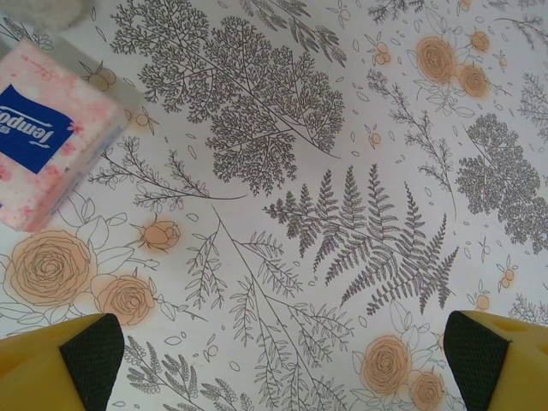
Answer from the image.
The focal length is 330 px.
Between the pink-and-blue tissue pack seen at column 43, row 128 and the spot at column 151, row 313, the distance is 4.3 in.
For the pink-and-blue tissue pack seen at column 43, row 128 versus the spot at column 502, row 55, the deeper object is the spot at column 502, row 55.
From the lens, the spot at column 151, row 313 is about 7.3 in away.
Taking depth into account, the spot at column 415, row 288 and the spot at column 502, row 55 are 8.9 in apart.
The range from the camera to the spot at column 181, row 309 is 7.5 in.
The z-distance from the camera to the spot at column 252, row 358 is 7.9 in.
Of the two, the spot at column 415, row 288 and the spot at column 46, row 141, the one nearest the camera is the spot at column 46, row 141.
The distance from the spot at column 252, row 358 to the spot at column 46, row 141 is 6.3 in.
